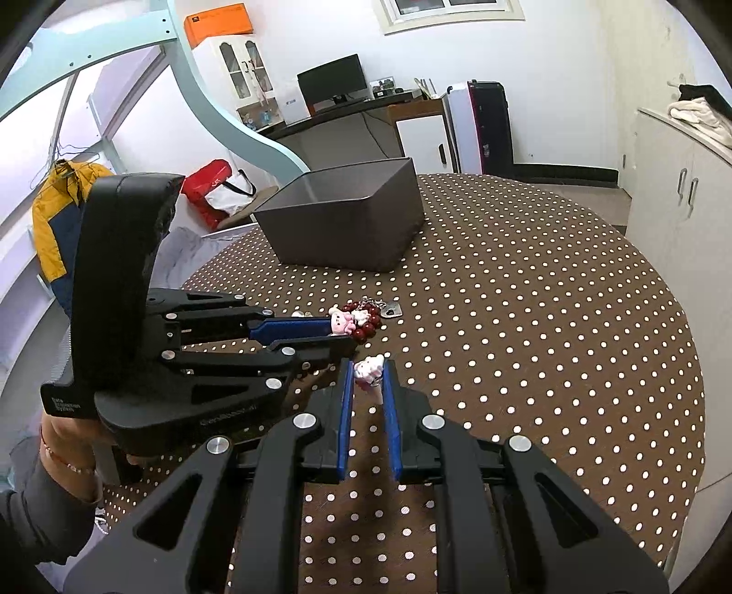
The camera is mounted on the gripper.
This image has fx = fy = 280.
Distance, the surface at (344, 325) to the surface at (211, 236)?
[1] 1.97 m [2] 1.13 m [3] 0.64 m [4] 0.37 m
2
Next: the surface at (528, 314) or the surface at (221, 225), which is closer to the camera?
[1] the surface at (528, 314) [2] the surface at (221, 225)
1
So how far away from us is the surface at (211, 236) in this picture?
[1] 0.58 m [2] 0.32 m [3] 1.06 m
3
